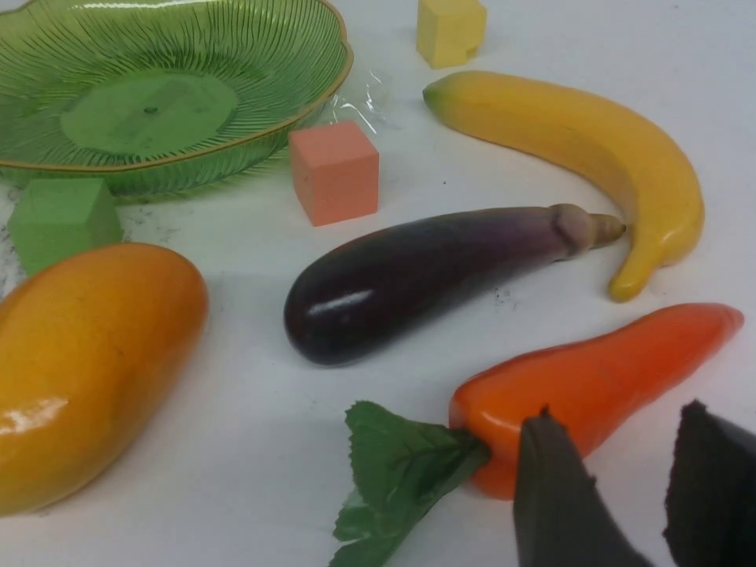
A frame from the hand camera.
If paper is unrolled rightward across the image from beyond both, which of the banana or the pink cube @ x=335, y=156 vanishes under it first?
The pink cube
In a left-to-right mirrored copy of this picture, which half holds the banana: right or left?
Left
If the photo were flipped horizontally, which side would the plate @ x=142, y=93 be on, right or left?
Right
